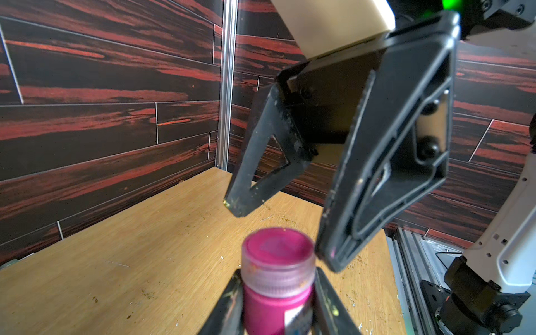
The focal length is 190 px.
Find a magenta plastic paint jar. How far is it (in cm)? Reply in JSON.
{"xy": [281, 314], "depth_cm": 6.9}
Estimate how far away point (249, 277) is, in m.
0.072
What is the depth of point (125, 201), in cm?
49.7
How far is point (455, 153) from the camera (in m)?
0.527
